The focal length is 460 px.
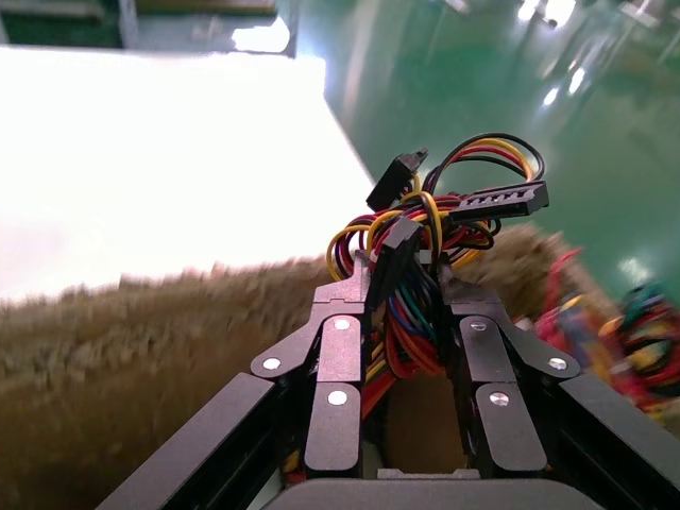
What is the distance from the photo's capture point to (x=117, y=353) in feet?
0.591

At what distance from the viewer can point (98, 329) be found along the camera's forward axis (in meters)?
0.171

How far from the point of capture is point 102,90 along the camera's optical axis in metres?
0.730

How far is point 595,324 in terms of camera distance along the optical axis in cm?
18.4

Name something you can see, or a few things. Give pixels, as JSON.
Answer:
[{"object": "wires", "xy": [413, 319]}]

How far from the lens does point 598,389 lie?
3.41 inches

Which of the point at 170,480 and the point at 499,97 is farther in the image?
the point at 499,97

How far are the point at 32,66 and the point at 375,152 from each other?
1.292 meters

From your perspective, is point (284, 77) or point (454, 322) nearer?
point (454, 322)

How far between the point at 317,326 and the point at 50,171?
613 millimetres

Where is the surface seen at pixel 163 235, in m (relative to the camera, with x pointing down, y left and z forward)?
(-0.023, 0.205, 0.555)

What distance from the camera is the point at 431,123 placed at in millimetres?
2086

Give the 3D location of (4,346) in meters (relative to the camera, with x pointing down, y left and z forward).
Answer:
(0.031, 0.112, 0.162)

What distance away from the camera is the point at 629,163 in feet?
7.109

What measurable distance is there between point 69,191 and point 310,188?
0.966 ft

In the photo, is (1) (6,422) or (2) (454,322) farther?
(1) (6,422)

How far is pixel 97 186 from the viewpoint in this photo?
593 mm

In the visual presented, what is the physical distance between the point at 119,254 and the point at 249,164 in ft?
0.720
